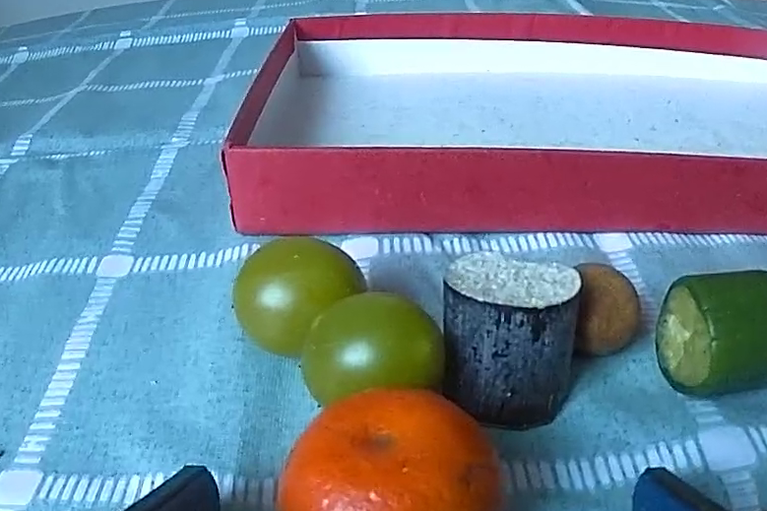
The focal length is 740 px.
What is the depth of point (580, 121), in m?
0.348
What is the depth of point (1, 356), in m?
0.205
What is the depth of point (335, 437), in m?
0.140
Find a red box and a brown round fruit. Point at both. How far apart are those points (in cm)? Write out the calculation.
Red box: at (600, 189), depth ≈ 25.0 cm
Brown round fruit: at (607, 309), depth ≈ 19.6 cm
Offset in the image plane ≈ 4.3 cm
Depth offset = 25.0 - 19.6 = 5.4 cm
Straight-line distance = sqrt(offset in the image plane^2 + depth offset^2) = sqrt(4.3^2 + 5.4^2) = 6.9 cm
